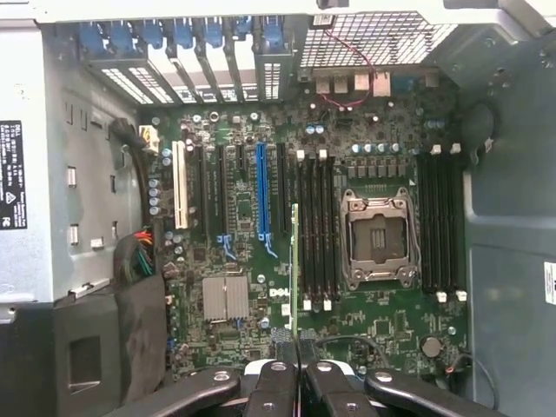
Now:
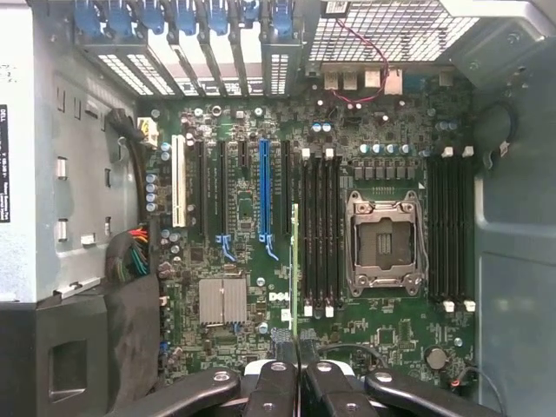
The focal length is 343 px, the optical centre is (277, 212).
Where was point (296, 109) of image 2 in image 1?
[290, 113]
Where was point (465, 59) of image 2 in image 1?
[448, 61]
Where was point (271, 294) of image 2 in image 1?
[271, 291]
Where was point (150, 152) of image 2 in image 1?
[152, 158]
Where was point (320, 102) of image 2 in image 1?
[312, 106]
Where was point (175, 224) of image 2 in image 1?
[177, 226]
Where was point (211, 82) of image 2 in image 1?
[208, 89]
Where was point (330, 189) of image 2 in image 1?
[325, 188]
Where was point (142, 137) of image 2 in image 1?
[144, 144]
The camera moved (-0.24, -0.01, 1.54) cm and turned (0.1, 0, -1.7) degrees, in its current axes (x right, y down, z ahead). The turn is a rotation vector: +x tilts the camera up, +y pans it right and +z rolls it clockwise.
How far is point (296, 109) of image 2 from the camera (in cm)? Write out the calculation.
Match in image 1: (290, 113)
Lens distortion: small
Without the rotation = (290, 113) rotated by (-0.1, 0, 1.7) degrees = (293, 114)
Disparity in y = 114 - 109 = 5 px, too small to triangulate
Estimated depth: about 33.4 cm
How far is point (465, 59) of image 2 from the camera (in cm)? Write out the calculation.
Match in image 1: (448, 61)
Lens distortion: small
Without the rotation = (448, 61) rotated by (-0.1, 0, 1.7) degrees = (452, 67)
Disparity in x = 452 - 465 = -13 px
Pixels from centre = 452 - 277 = 175 px
Depth = (focal length * move right - pixels from centre * move ahead) / disparity = (343 * (-0.24) - 175 * 1.54) / (-13) = (-82.32 - 269.5) / (-13) = -351.82 / (-13) = 27.1 cm
